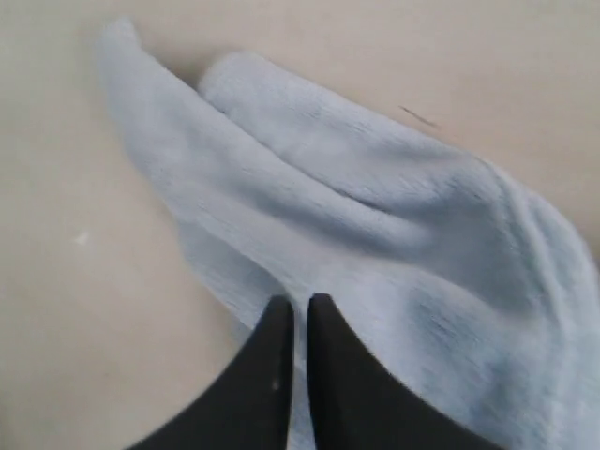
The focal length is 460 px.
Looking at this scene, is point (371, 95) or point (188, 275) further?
point (188, 275)

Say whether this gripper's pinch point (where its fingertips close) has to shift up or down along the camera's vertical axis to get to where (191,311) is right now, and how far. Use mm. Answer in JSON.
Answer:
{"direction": "down", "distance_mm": 40}

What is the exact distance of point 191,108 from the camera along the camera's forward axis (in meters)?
0.31

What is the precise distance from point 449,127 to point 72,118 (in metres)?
0.34

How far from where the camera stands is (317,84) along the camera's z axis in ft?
0.84

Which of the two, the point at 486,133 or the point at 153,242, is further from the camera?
the point at 153,242

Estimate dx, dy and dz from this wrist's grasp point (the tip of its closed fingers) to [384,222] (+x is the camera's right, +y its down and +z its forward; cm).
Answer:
(4.1, -2.4, 10.5)

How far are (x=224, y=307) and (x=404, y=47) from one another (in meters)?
0.19

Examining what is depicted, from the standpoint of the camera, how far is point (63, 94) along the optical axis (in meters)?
0.42

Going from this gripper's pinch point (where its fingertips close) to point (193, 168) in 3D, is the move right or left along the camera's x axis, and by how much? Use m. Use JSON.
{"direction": "left", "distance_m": 0.071}

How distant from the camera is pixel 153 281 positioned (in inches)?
13.42

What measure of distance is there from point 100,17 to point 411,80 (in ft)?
0.95

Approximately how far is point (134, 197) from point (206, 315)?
113 mm

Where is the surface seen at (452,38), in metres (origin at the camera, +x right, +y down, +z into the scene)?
(0.071, -0.076, 0.216)

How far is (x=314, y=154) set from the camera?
256 mm

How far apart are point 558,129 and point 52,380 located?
45.4cm

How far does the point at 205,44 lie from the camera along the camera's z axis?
1.037ft

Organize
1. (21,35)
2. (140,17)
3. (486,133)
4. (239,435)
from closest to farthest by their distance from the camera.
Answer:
(239,435) → (486,133) → (140,17) → (21,35)

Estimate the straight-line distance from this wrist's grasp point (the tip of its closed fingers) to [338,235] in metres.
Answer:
0.12

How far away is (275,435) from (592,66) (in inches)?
7.32

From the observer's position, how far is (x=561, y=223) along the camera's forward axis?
0.19 meters

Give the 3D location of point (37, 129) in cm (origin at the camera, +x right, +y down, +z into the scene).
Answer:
(-25.4, -7.2, 45.4)

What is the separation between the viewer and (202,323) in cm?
31.1

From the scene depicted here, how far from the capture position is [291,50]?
272 millimetres

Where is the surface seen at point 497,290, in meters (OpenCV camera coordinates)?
(0.084, 0.037, 0.198)

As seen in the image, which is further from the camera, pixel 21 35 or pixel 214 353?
pixel 21 35

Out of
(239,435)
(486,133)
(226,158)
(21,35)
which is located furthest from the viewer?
(21,35)
